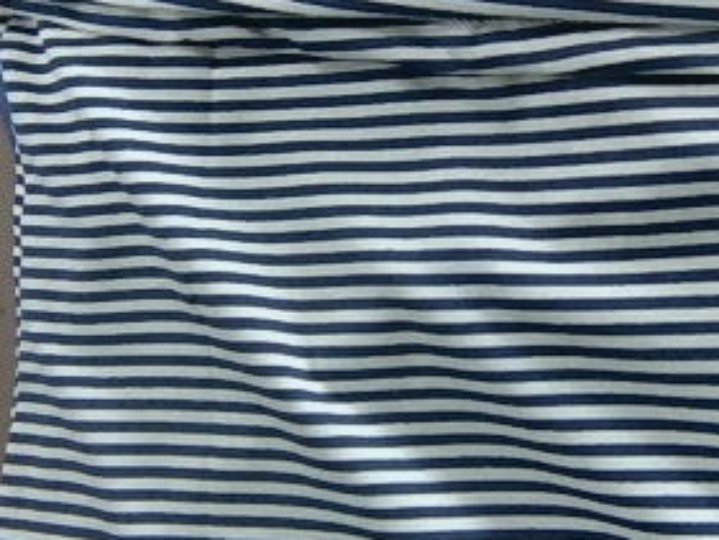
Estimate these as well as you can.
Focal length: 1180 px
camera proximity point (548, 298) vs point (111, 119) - point (548, 298)
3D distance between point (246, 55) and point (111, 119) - 0.044 metres
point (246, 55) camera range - 0.320 metres
